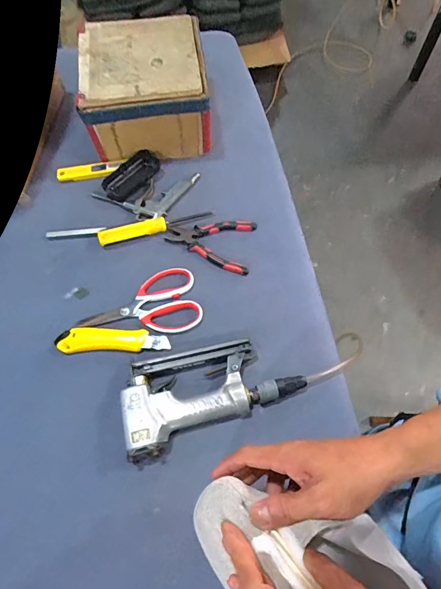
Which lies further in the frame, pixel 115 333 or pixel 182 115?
pixel 182 115

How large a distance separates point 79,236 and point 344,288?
104.0 cm

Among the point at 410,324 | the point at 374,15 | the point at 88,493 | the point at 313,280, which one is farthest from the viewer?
the point at 374,15

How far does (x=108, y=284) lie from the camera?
1.993 feet

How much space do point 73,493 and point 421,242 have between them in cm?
148.2

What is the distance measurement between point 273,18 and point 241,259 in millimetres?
1489

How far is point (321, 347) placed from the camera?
0.580m

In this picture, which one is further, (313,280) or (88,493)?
(313,280)

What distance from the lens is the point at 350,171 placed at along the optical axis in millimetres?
1597

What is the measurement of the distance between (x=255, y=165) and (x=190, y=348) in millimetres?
385

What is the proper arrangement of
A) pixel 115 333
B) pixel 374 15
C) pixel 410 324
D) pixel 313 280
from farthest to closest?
pixel 374 15, pixel 410 324, pixel 313 280, pixel 115 333

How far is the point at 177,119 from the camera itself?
63.4 centimetres

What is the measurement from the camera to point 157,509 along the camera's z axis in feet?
1.539

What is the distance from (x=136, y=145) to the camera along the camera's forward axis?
26.57 inches

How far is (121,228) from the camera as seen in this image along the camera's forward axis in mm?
626

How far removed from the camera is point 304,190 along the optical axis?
1662mm

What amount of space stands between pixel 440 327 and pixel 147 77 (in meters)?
1.284

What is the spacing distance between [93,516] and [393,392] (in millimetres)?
1103

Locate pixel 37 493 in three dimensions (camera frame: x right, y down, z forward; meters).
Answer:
(-0.234, 0.253, 0.476)

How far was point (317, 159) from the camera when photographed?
5.196ft

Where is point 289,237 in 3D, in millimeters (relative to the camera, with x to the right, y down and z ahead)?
(119, -99, 646)

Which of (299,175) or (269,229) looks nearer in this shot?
(269,229)

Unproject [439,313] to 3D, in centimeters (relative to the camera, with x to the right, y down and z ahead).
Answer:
(81.4, 7.2, 138.6)
